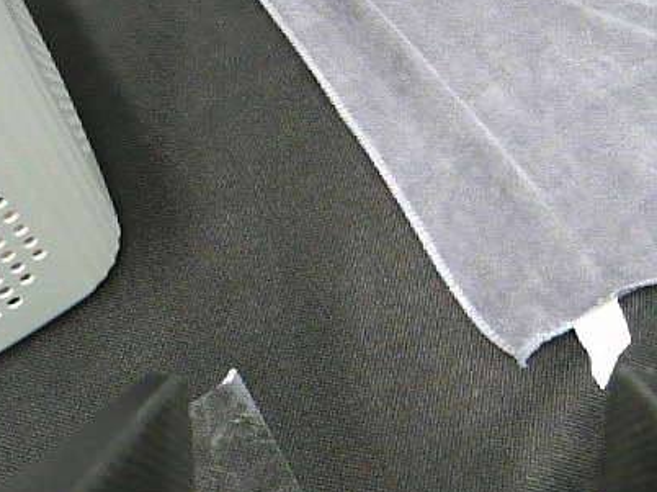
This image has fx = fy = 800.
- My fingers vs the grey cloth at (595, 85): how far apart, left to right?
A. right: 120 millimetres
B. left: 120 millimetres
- A
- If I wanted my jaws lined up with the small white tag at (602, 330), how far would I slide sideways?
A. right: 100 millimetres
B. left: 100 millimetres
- A
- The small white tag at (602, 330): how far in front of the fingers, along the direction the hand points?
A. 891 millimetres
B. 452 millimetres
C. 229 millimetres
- C
